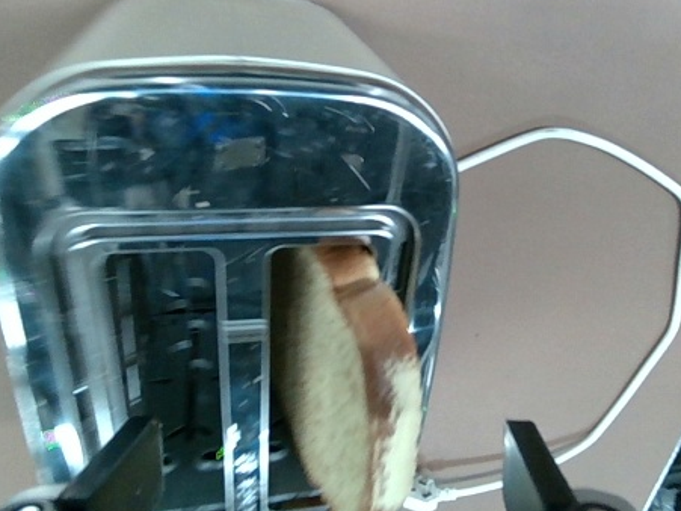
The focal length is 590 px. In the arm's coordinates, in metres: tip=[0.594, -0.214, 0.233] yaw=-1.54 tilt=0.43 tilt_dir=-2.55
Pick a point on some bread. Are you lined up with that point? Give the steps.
Bread: at (343, 383)
Going straight down, the gripper lands at: (315, 344)
Gap right in the picture ≈ 0.006 m
Gap up in the picture ≈ -0.006 m
Picture right, in the arm's axes = (cos(yaw), sin(yaw)) = (cos(-1.54), sin(-1.54)) = (0.031, -1.000)
Picture up, in the arm's axes = (-sin(yaw), cos(yaw)) = (1.000, 0.031)
Move = gap right × picture right + gap up × picture up = 0.006 × (0.031, -1.000) + (-0.006) × (1.000, 0.031) = (-0.006, -0.006) m
New position = tip + move = (0.594, -0.214) + (-0.006, -0.006) = (0.588, -0.220) m
Length of the move = √((-0.006)² + (-0.006)²) = 0.008 m
Lined up (within 0.02 m)? 0.008 < 0.02, so yes
